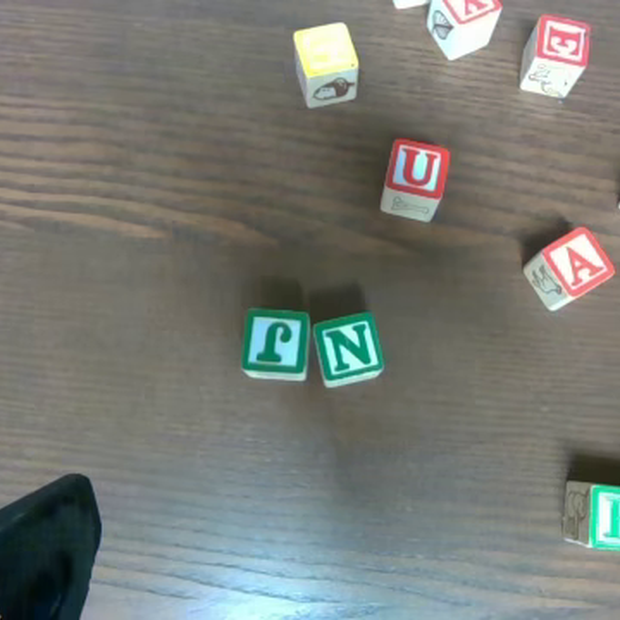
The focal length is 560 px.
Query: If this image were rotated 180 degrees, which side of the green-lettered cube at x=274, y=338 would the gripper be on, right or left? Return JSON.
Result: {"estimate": "left"}
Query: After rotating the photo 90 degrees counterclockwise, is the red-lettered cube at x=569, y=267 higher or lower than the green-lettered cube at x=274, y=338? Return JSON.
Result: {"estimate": "higher"}
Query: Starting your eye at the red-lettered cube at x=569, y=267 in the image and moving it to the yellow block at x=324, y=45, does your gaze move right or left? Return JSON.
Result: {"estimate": "left"}
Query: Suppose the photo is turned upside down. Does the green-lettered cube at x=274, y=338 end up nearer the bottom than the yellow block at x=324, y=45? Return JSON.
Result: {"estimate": "no"}
